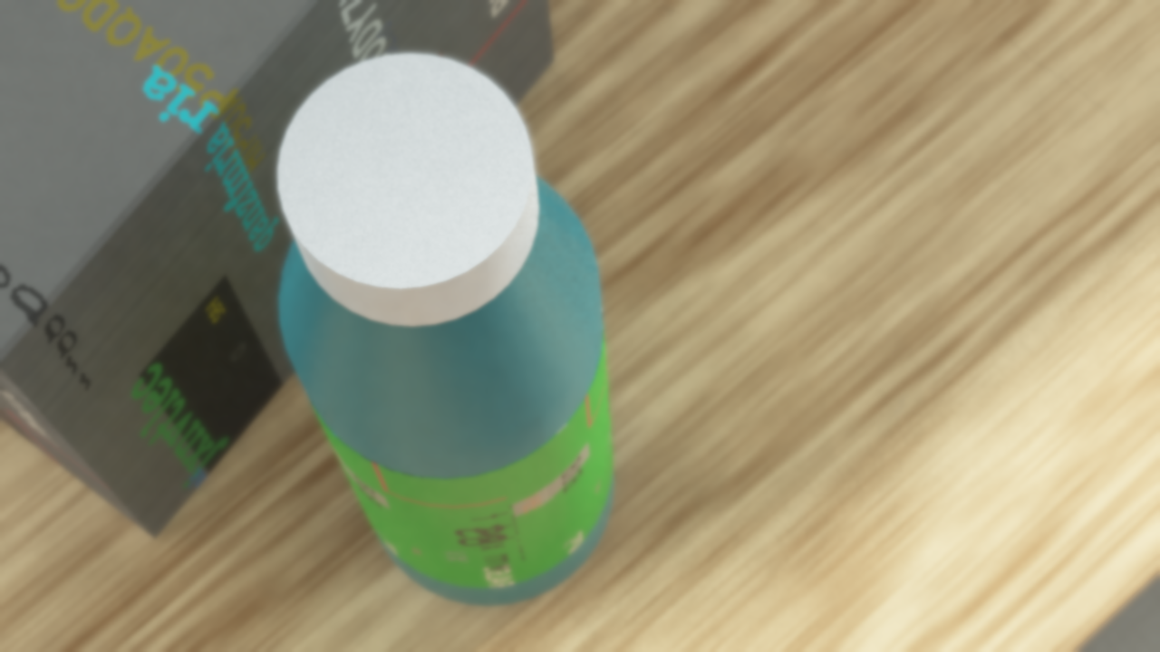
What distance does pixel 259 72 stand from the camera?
0.307 metres

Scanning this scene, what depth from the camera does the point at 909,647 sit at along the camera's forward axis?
37.4cm

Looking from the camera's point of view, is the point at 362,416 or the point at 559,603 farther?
the point at 559,603

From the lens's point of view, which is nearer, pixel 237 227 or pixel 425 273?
pixel 425 273

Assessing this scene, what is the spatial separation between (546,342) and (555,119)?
0.445 ft

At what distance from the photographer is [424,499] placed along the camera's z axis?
0.312m

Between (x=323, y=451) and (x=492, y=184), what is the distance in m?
0.146

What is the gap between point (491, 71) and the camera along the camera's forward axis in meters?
0.387

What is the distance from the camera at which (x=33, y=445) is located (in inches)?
15.40

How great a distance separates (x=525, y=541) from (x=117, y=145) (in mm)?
91

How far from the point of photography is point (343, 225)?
0.826 ft

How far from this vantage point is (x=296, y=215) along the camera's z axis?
252mm

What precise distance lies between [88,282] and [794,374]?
5.55 inches

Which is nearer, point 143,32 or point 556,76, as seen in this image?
point 143,32

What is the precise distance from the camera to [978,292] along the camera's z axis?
39.5 cm

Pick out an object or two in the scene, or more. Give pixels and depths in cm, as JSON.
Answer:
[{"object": "bottle", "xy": [448, 328], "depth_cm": 26.6}]

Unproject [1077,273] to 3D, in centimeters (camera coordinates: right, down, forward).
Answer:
(9.1, -1.0, 39.6)

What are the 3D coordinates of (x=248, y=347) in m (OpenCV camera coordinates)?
(-0.056, 0.004, 0.367)
